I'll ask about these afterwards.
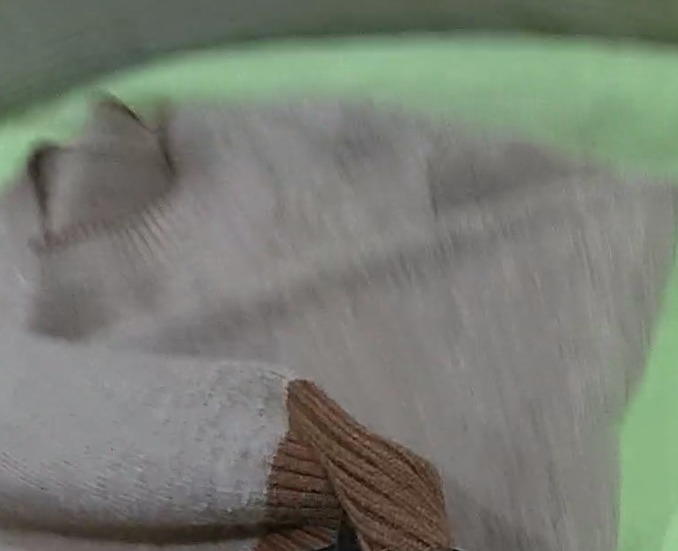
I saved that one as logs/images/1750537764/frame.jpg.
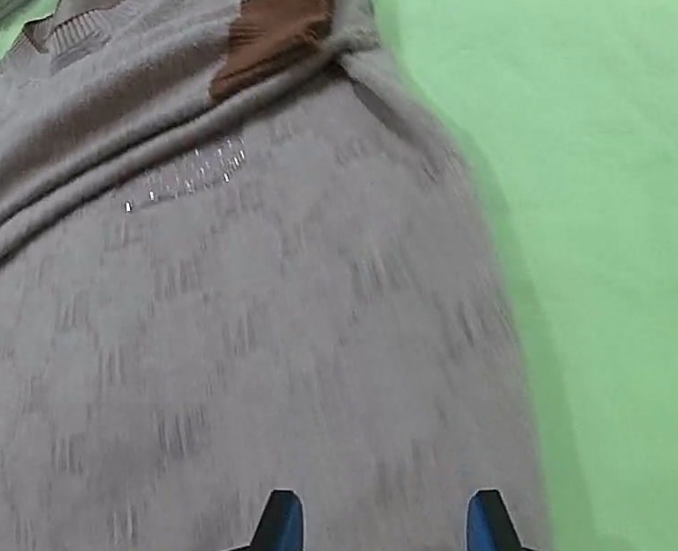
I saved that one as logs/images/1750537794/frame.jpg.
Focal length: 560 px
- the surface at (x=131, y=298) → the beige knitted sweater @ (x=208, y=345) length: 56 mm
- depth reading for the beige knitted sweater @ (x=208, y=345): 207 mm
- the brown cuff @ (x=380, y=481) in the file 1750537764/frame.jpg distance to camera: 107 mm
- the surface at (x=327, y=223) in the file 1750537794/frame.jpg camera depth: 214 mm
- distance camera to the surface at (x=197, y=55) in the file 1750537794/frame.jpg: 292 mm
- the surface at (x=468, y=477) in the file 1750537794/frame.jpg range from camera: 142 mm
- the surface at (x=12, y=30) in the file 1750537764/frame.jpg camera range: 290 mm
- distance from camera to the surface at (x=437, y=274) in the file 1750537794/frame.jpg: 177 mm
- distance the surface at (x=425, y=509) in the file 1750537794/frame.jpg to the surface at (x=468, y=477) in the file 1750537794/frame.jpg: 16 mm
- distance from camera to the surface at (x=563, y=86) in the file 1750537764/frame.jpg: 177 mm
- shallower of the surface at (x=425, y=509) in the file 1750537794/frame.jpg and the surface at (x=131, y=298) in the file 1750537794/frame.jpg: The surface at (x=425, y=509) in the file 1750537794/frame.jpg
